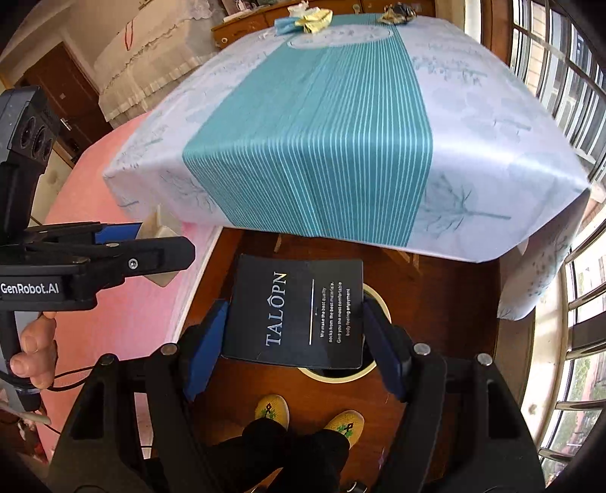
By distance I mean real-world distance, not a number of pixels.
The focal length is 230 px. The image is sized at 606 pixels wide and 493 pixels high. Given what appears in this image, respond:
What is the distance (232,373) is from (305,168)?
824 millimetres

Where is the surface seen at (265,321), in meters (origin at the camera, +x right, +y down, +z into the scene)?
(-0.016, 0.042, 0.113)

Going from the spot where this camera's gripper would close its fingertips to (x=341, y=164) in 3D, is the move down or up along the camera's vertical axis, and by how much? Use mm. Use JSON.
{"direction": "up", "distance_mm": 88}

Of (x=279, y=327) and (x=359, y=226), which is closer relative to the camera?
(x=279, y=327)

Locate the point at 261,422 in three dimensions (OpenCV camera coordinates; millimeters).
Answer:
(-104, 558, 538)

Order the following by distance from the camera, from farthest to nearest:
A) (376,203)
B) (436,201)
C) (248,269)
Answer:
(376,203)
(436,201)
(248,269)

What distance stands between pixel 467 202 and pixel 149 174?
33.0 cm

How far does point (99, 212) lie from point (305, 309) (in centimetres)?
74.1

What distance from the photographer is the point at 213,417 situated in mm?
662

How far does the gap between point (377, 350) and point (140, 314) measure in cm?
55.2

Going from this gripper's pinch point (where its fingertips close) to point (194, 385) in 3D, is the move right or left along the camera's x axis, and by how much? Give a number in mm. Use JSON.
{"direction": "left", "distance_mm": 38}

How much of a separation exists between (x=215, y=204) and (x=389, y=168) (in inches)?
7.25

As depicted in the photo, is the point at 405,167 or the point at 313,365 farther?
the point at 405,167

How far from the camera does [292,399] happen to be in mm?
645

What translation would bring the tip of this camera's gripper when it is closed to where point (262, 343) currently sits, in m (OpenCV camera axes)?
(-0.018, 0.015, -0.022)

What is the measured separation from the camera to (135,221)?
0.386 meters

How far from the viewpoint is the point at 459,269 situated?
673mm

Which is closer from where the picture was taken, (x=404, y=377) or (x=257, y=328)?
(x=404, y=377)

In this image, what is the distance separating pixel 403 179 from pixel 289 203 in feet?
0.332

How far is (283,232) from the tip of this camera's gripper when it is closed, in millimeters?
131

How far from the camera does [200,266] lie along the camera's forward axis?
1.986 feet

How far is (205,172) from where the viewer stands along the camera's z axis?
209 millimetres

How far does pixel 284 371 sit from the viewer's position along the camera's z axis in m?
0.700

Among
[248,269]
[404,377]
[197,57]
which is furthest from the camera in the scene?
[197,57]

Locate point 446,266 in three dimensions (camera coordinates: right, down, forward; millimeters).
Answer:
(528, 100, 693)

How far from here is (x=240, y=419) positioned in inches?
25.29

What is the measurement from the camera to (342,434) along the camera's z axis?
0.507 m
